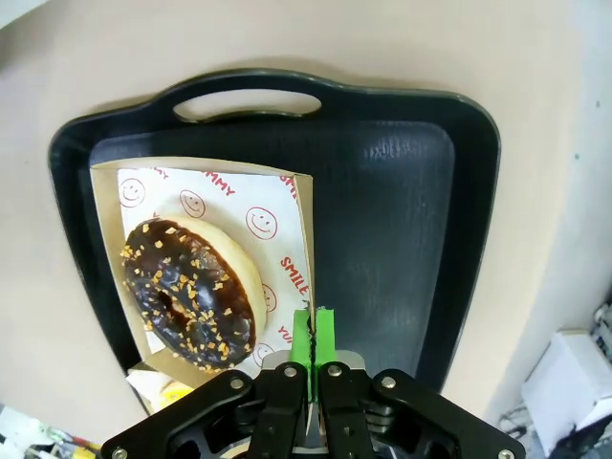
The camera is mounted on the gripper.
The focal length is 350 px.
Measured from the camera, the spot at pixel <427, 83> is 18.4 cm away.
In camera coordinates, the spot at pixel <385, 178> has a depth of 20.9 cm.
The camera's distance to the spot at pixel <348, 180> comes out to 21.1 cm.
